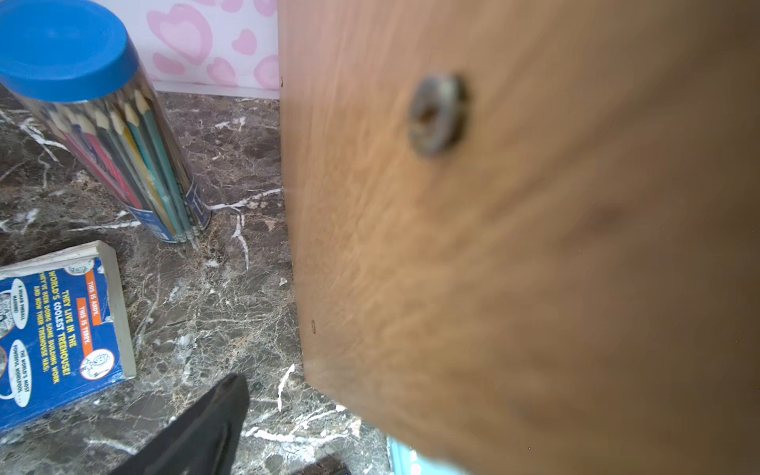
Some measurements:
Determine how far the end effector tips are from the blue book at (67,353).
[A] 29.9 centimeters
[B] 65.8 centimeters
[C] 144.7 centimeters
[A] 29.9 centimeters
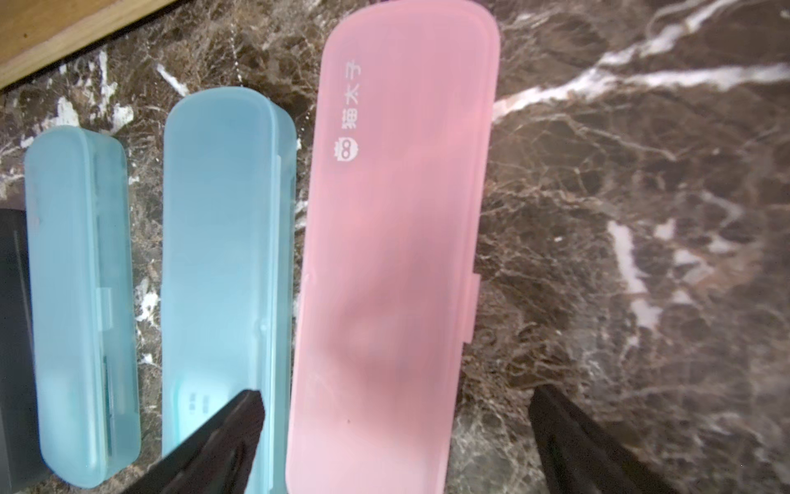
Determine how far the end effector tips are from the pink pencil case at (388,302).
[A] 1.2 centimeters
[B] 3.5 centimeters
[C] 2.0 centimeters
[B] 3.5 centimeters
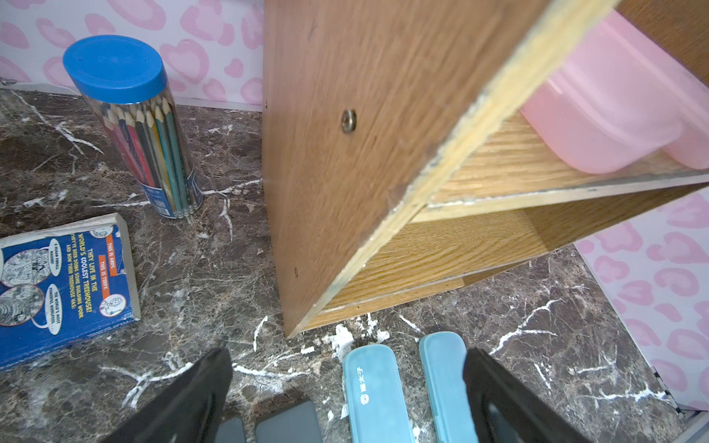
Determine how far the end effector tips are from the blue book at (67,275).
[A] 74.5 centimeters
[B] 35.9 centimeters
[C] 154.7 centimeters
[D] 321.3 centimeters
[B] 35.9 centimeters
